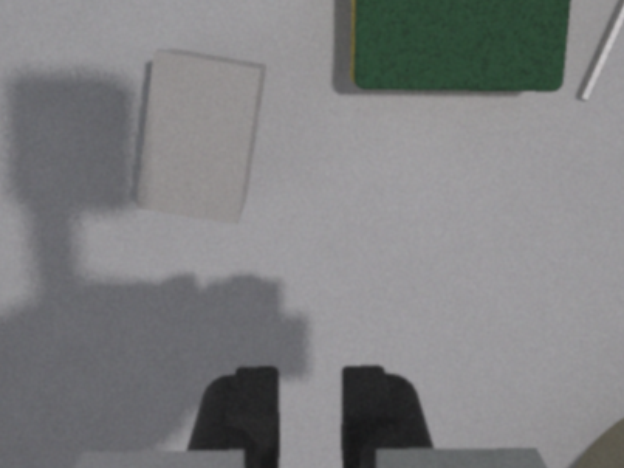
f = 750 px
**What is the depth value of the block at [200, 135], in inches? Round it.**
9

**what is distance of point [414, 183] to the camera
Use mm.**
261

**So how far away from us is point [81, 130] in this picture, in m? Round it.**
0.25

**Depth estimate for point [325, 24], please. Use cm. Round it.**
25

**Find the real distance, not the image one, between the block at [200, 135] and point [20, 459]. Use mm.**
153

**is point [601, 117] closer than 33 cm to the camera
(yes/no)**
yes

